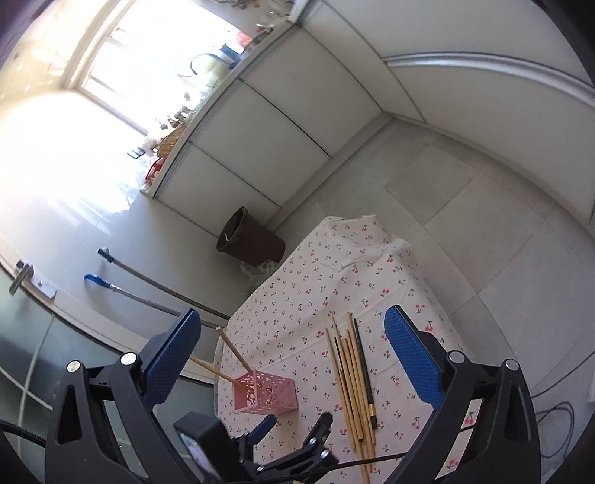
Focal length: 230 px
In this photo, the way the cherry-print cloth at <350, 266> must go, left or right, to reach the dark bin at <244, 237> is left.
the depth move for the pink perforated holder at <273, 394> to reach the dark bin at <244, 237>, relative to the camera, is farther
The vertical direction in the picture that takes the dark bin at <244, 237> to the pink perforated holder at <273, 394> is down.
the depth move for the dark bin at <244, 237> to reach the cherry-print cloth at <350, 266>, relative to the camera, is closer
